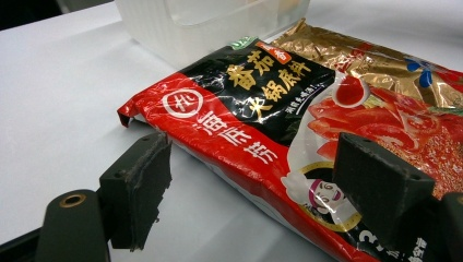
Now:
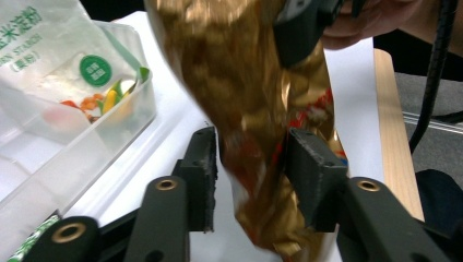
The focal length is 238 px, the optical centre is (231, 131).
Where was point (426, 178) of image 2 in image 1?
out of view
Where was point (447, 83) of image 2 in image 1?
out of view
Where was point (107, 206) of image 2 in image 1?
hidden
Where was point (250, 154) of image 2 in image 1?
moved
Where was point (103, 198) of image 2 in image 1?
hidden
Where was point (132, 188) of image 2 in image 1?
hidden
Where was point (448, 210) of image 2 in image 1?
out of view
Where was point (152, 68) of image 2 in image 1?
out of view
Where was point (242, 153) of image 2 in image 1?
moved
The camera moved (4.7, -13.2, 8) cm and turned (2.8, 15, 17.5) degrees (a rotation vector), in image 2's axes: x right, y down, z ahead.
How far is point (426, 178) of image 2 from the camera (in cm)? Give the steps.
In image 1: out of view, so can't triangulate
Depth ≈ 30.7 cm
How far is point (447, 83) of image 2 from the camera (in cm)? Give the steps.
In image 1: out of view, so can't triangulate
Depth ≈ 147.0 cm
